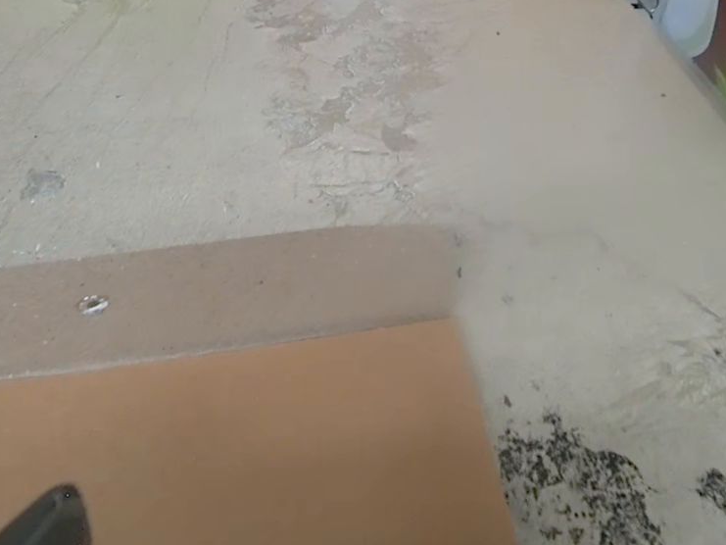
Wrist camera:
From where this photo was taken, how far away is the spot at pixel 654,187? 12.0 inches.
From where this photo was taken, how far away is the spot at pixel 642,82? 14.0 inches.
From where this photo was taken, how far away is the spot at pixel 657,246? 11.2 inches.
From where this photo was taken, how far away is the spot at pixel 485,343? 9.9 inches.
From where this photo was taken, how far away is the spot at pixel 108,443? 8.8 inches.
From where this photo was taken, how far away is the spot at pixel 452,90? 13.5 inches.
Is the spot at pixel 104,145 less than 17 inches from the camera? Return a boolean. True
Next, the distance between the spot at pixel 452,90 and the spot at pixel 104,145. 6.8 inches.
